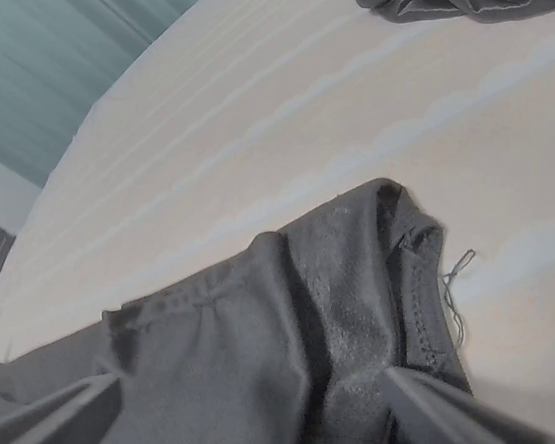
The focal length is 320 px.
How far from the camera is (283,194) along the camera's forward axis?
175 millimetres

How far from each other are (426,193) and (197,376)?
131 millimetres

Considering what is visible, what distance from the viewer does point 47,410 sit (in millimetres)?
62

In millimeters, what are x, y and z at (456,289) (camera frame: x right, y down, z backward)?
(60, 23, -100)

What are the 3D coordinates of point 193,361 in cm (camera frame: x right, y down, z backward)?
(-4.0, 6.9, -14.7)

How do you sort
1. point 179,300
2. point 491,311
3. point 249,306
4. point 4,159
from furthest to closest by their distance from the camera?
point 4,159, point 179,300, point 249,306, point 491,311

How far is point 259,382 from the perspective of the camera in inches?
4.76

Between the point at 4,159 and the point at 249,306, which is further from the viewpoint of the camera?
the point at 4,159

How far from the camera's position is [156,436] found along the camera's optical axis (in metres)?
0.136

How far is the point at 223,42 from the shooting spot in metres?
0.409

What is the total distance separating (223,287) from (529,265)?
0.131 m

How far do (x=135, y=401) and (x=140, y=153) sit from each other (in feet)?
1.019

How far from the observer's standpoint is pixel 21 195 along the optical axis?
6.388 ft

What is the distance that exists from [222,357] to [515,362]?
4.52 inches

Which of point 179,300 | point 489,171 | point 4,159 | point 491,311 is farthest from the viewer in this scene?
point 4,159

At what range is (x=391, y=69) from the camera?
0.567ft

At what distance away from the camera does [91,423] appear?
2.74 inches

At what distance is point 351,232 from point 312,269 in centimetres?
2.3

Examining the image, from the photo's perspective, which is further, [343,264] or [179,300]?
[179,300]

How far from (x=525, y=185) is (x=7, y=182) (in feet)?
8.952

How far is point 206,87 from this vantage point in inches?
13.62

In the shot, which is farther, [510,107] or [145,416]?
[145,416]

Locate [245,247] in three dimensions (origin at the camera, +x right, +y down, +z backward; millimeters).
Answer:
(-17, 14, -170)
